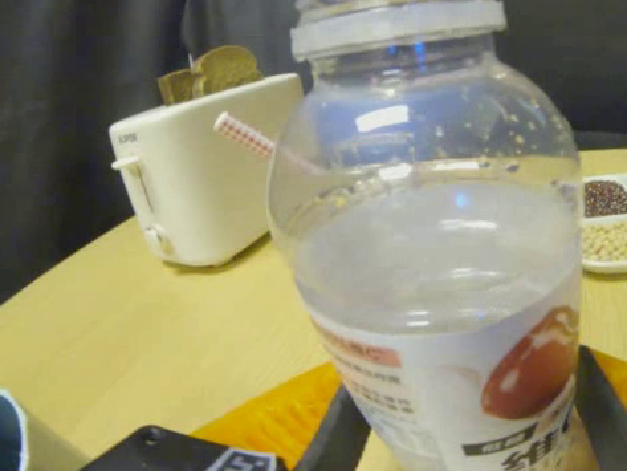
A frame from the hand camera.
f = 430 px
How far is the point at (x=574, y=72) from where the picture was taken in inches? That's 19.4 inches.
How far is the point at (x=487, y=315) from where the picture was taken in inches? That's 2.7 inches.
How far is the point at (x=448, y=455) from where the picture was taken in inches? That's 3.7 inches.
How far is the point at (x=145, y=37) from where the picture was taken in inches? That's 29.9 inches.
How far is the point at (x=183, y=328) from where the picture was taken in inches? That's 12.9 inches.
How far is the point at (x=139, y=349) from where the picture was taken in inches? That's 12.6 inches.
